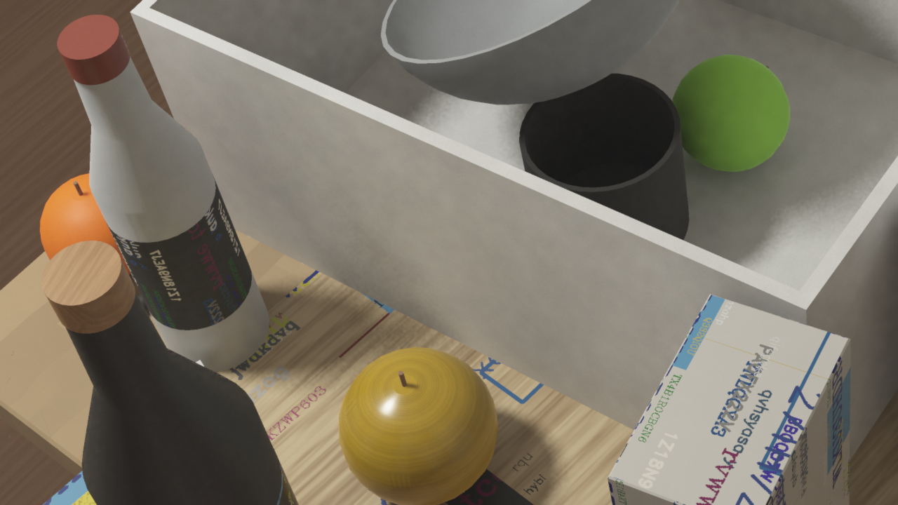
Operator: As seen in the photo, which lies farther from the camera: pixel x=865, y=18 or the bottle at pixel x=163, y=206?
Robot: Pixel x=865, y=18
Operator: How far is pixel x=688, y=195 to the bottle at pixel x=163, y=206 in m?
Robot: Approx. 0.305 m
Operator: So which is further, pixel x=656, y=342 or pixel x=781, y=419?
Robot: Pixel x=656, y=342
